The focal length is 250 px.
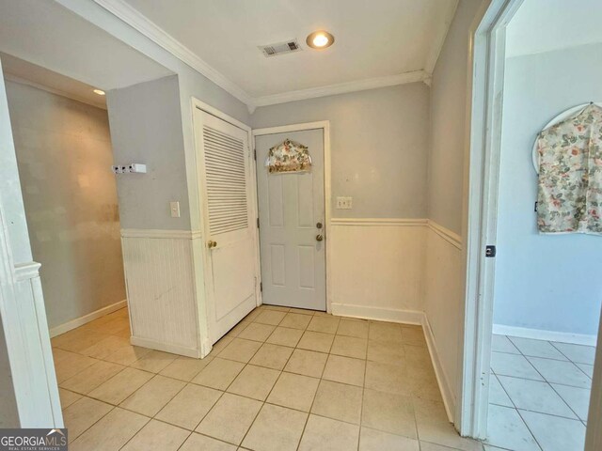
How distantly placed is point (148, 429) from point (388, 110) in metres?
2.88

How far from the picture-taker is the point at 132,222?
2.01m

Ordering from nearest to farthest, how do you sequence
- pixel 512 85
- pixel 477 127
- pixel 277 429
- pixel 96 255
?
pixel 477 127
pixel 277 429
pixel 512 85
pixel 96 255

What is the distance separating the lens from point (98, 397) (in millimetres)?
1563

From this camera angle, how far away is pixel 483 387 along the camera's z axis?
1198 mm

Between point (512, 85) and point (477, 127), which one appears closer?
point (477, 127)

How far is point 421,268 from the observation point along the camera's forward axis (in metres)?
2.32

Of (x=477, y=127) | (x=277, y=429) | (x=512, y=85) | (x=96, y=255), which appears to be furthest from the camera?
(x=96, y=255)

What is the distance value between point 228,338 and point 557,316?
2.74m

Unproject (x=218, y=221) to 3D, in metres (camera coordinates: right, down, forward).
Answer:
(-0.72, -0.04, 2.15)

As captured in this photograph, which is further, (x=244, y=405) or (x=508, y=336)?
(x=508, y=336)

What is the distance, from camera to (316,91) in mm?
2373

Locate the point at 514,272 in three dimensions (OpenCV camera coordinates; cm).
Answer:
(176, 38, 202)

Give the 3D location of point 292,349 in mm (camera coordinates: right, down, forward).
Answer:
(-74, 1021, 2025)

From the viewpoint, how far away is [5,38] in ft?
4.34

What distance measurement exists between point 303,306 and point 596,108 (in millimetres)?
2877

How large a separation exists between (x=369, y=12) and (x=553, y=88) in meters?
1.55

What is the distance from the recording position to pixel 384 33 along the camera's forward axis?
5.28 ft

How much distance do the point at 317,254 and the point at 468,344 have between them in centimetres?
157

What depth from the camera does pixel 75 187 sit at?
2.50 metres

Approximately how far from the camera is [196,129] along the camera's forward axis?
188 cm

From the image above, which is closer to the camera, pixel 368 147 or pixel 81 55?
pixel 81 55

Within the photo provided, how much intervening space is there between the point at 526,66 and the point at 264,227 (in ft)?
8.57
